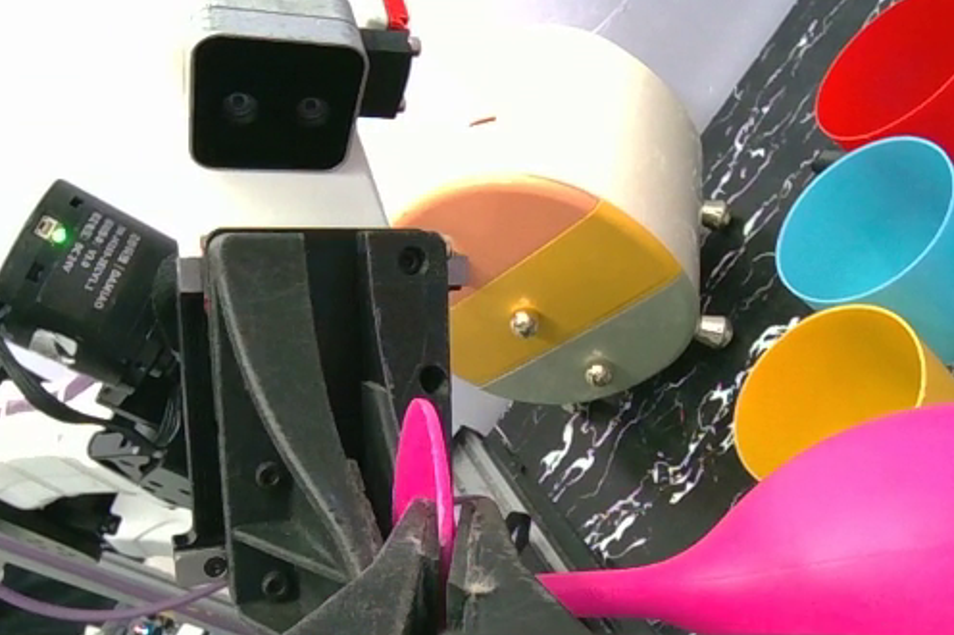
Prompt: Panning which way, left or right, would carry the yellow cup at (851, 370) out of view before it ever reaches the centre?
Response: left

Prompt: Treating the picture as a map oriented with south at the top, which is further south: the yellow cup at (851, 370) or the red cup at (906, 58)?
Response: the red cup

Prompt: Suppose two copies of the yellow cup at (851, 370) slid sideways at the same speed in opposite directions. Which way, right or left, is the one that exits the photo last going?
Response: left

